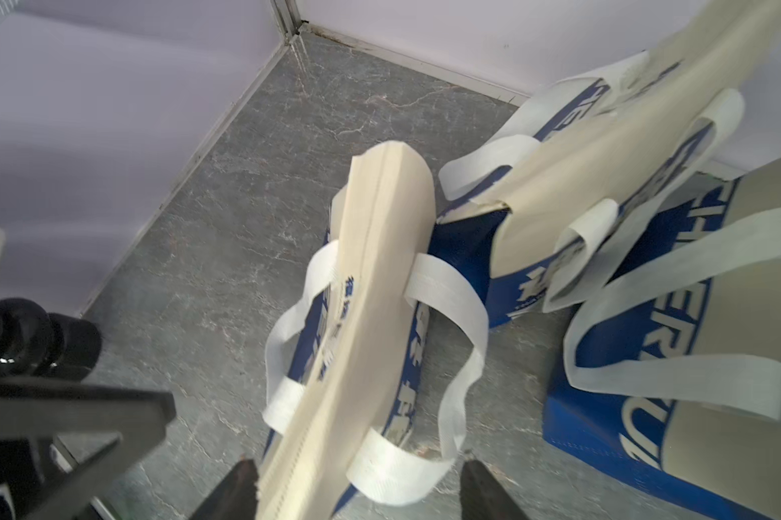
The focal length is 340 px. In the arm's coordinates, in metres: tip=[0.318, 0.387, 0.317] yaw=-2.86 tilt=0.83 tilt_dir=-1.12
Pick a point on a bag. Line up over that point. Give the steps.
Bag: at (741, 467)
Going straight down, the gripper lands at: (385, 459)
Error right in the image ≈ 0.162 m
Error up in the image ≈ -0.002 m
Image right, in the arm's axes = (cos(yaw), sin(yaw)) = (cos(-2.86), sin(-2.86)) = (-0.961, -0.278)
Image up, in the arm's axes = (-sin(yaw), cos(yaw)) = (0.278, -0.961)
Move = error right × image right + error up × image up = 0.162 × (-0.961, -0.278) + (-0.002) × (0.278, -0.961) = (-0.156, -0.043) m
Goal = tip + move = (0.318, 0.387) + (-0.156, -0.043) = (0.162, 0.344) m
Length of the move = √((-0.156)² + (-0.043)²) = 0.162 m
Already lined up (within 0.02 m)? 0.162 ≥ 0.02, so no
